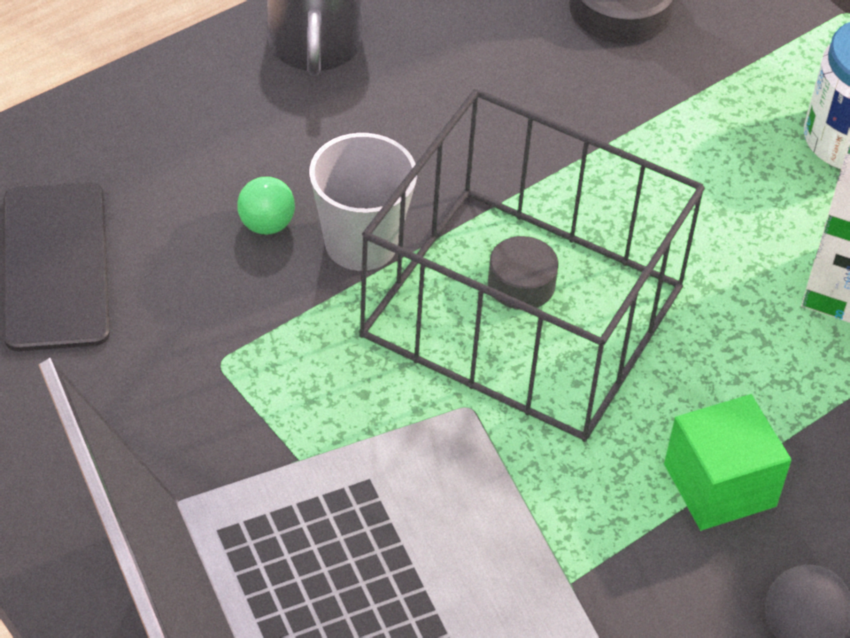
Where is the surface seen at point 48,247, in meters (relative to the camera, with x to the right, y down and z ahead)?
(-0.279, -0.053, 1.539)

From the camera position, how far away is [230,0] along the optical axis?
3.015 meters

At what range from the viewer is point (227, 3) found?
3010mm

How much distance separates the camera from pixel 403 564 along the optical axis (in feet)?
4.510

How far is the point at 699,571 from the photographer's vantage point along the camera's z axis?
1398mm

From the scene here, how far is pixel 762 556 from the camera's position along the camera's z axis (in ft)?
4.616

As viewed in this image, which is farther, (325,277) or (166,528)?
(325,277)

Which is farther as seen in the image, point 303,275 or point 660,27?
point 660,27

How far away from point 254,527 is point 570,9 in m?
0.574

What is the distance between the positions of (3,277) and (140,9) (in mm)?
1535

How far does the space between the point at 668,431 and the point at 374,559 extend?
0.239 m

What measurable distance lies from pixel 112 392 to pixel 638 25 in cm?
54.1

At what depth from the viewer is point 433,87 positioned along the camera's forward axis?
167.4 centimetres

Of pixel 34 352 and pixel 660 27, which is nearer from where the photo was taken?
pixel 34 352

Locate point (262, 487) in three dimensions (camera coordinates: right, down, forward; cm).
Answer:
(-11.0, 11.4, 140.9)

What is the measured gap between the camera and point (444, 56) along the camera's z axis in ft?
5.567

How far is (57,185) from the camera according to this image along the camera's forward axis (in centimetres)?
157.8
